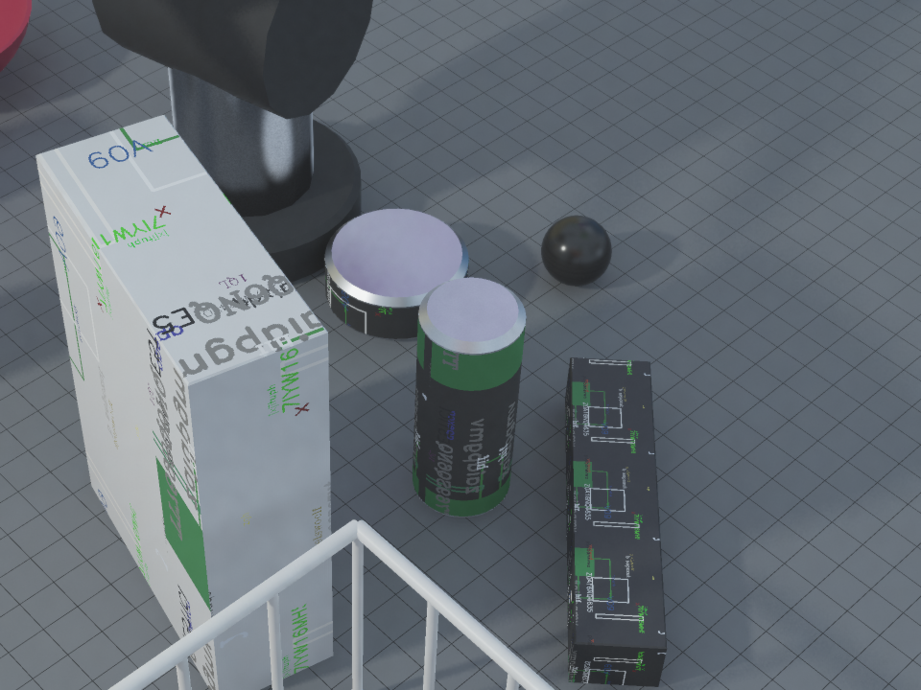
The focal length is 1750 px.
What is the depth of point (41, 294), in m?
1.041
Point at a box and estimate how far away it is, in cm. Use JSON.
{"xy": [195, 393], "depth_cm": 68.8}
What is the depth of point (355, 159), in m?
1.091
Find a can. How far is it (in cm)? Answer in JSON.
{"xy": [466, 395], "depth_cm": 86.3}
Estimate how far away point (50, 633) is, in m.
0.874
